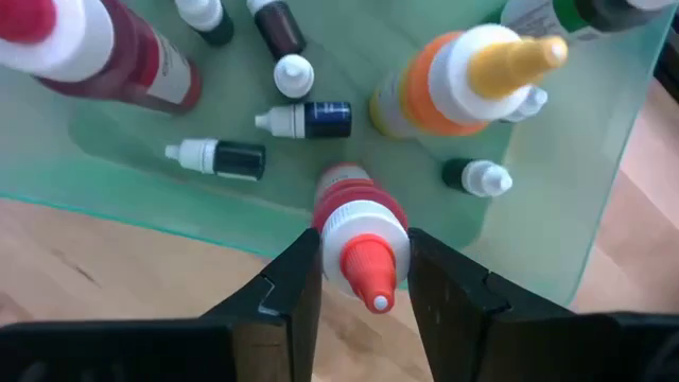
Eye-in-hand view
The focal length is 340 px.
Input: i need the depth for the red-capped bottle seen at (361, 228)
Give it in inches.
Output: 3.8 in
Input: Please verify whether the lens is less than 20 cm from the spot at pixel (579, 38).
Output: yes
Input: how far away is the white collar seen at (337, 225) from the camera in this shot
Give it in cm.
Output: 9.8 cm
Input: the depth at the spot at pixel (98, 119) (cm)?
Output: 17.7 cm
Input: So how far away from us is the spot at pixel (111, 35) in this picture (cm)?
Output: 9.5 cm
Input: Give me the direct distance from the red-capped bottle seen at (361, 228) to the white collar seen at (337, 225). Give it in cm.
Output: 0.7 cm
